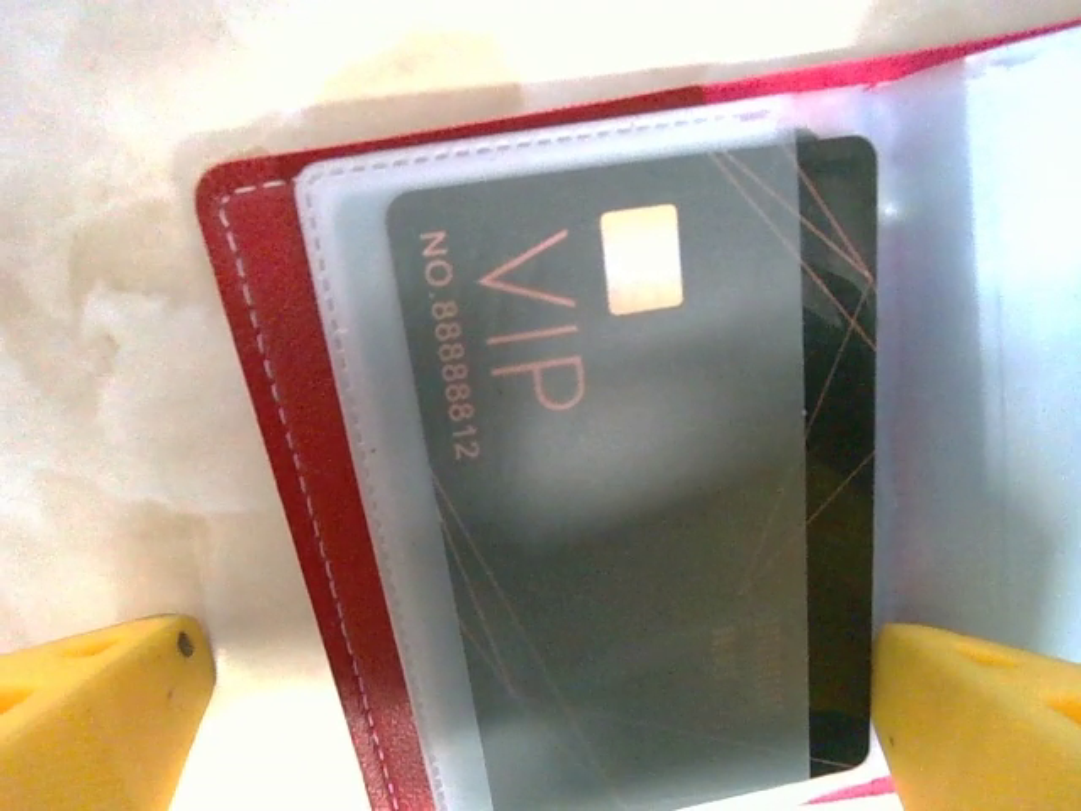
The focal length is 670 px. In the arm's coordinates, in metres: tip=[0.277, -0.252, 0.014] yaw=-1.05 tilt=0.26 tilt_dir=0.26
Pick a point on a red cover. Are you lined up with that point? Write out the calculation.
Red cover: pixel (245, 203)
Spot straight below the gripper: (535, 653)
Offset right in the image ≈ -0.035 m
Offset up in the image ≈ 0.060 m
Image right, in the arm's axes = (cos(yaw), sin(yaw)) = (cos(-1.05), sin(-1.05)) = (0.498, -0.867)
Image up, in the arm's axes = (-sin(yaw), cos(yaw)) = (0.867, 0.498)
Move = offset right × image right + offset up × image up = -0.035 × (0.498, -0.867) + 0.060 × (0.867, 0.498) = (0.035, 0.060) m
Target = tip + move = (0.277, -0.252) + (0.035, 0.060) = (0.312, -0.192) m
Length of the move = √(0.035² + 0.060²) = 0.069 m
Lined up (within 0.02 m)? 0.069 ≥ 0.02, so no
